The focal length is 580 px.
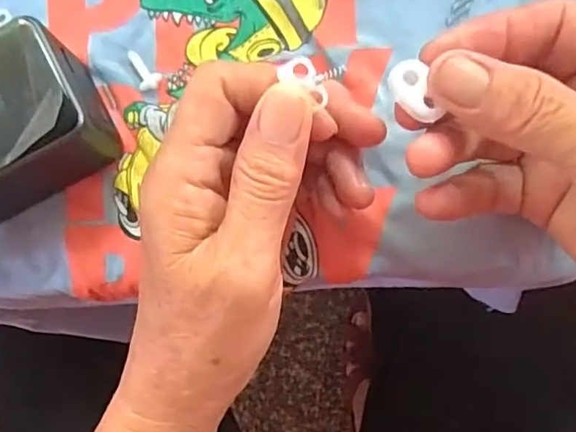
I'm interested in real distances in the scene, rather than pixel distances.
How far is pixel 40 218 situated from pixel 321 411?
59.0cm

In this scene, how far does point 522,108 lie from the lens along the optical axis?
18.5cm

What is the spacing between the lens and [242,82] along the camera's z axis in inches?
7.69

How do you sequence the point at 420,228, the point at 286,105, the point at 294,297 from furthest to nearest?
the point at 294,297 > the point at 420,228 > the point at 286,105

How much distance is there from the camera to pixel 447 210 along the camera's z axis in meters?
0.215

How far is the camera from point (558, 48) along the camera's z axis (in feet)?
0.664

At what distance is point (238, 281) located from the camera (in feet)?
0.610

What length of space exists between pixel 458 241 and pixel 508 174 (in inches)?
1.56

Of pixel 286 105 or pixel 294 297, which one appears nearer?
pixel 286 105

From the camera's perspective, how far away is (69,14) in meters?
0.272

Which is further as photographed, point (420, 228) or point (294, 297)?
point (294, 297)

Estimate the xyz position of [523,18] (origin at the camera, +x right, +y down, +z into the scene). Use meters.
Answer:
(0.077, -0.064, 0.199)

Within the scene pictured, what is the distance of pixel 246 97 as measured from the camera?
197 millimetres

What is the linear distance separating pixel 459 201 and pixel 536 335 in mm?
204

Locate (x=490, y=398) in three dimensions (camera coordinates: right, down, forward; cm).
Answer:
(13.2, 12.0, 38.6)

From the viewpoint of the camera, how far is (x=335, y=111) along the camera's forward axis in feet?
0.699

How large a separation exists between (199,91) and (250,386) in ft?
2.118

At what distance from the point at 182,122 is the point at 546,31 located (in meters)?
0.124

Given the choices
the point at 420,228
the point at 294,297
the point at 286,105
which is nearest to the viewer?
the point at 286,105

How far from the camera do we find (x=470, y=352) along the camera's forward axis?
39.6 cm

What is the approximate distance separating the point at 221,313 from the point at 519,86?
0.384 feet

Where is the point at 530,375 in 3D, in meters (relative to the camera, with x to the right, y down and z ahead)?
(0.154, 0.102, 0.377)
